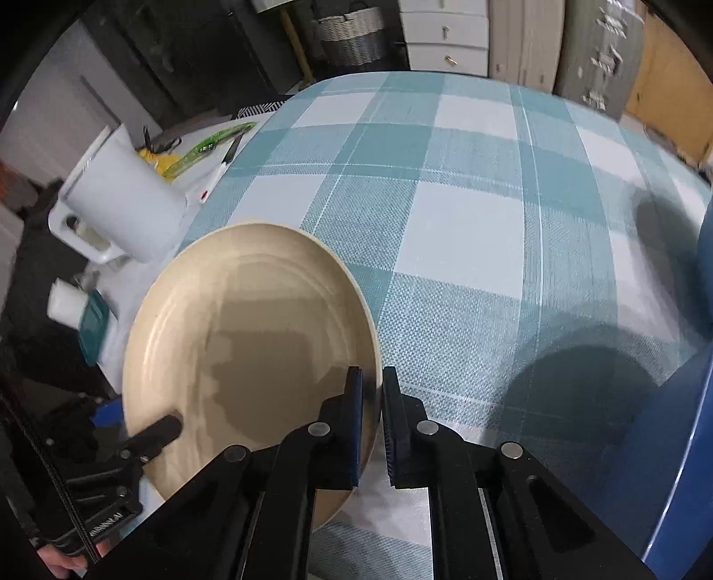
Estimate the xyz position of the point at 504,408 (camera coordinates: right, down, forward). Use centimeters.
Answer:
(7.0, 5.1, 12.2)

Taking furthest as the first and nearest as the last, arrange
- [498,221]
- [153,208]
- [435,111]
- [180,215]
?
[180,215], [153,208], [435,111], [498,221]

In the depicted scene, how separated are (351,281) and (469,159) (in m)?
0.140

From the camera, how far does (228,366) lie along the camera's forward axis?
16.0cm

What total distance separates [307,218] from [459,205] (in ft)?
0.350

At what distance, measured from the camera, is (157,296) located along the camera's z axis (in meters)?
0.167

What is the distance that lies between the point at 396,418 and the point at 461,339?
0.069 m

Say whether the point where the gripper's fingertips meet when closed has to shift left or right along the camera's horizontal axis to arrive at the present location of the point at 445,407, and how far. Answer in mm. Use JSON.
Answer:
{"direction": "right", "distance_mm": 38}

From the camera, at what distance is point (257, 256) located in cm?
17.2

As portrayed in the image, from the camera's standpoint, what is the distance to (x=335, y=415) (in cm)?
8.9

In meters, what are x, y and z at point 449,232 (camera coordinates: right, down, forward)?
(0.050, -0.047, 0.161)

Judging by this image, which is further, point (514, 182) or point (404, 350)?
point (514, 182)

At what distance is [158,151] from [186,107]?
4.860 ft

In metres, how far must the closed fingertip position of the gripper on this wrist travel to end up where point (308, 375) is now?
0.039

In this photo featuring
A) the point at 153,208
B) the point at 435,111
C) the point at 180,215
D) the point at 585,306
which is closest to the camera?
the point at 585,306

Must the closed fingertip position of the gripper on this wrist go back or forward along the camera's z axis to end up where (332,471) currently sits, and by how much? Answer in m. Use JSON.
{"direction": "back", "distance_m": 0.064}

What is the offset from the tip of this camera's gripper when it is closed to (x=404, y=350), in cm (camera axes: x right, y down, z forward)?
(1.8, -1.5, 1.3)

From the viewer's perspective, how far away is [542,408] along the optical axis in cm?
11.7

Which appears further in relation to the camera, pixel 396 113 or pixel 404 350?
pixel 396 113

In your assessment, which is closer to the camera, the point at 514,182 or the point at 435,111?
the point at 514,182

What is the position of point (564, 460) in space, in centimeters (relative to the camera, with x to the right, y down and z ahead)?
(10.7, 8.2, 10.3)

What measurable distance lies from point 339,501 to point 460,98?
1.141 feet

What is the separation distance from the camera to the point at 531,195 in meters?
0.159

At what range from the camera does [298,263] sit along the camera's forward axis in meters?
0.163

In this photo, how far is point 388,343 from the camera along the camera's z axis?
14.5 centimetres

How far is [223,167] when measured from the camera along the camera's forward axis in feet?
1.238

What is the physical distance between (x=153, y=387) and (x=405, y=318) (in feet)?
0.638
